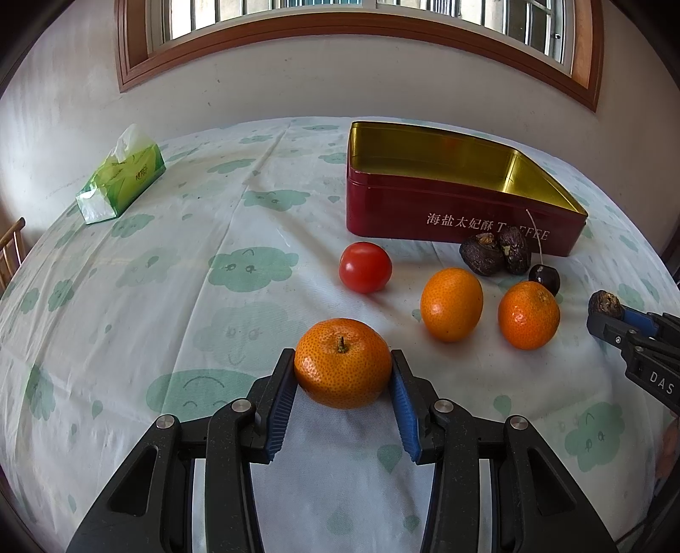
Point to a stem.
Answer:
(539,244)

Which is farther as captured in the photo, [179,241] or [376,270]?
[179,241]

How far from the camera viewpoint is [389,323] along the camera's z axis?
0.142 m

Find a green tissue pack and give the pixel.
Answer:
(121, 177)

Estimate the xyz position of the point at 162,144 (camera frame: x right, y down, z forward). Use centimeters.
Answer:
(-44.5, -35.5, 46.3)

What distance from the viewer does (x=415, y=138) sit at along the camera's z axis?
28.6 cm

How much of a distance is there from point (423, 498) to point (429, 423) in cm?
5.0

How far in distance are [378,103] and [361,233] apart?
0.560 metres

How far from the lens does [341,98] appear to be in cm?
53.6

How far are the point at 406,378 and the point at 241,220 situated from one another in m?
0.189

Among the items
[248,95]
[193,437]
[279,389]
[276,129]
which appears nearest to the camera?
[193,437]

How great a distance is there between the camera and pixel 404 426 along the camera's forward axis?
81mm

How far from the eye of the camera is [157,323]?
14.0 cm

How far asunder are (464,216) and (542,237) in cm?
8.7

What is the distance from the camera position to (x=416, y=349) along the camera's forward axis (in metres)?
0.132

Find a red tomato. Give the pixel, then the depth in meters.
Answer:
(364,267), 0.144 meters

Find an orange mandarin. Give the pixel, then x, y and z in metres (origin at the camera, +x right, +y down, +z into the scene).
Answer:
[342, 363], at (0.000, 0.029, 0.096)

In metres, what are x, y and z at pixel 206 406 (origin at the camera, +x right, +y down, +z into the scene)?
(-0.068, 0.060, 0.109)

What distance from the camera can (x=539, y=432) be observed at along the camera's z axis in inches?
3.71

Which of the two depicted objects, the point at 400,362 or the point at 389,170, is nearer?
the point at 400,362

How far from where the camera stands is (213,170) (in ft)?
0.980
